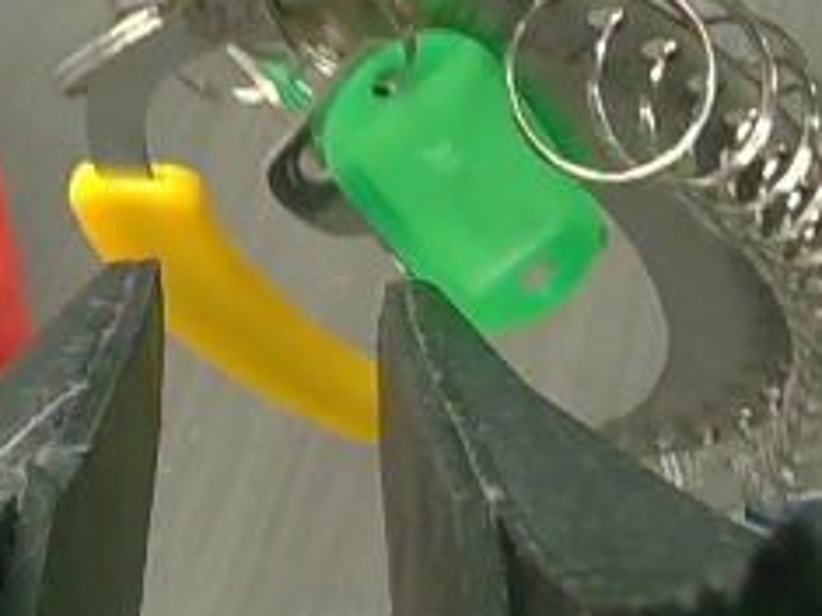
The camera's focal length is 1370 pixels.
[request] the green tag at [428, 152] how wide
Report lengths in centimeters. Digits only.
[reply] 1.9
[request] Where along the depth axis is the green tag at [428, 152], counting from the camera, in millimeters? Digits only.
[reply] 146
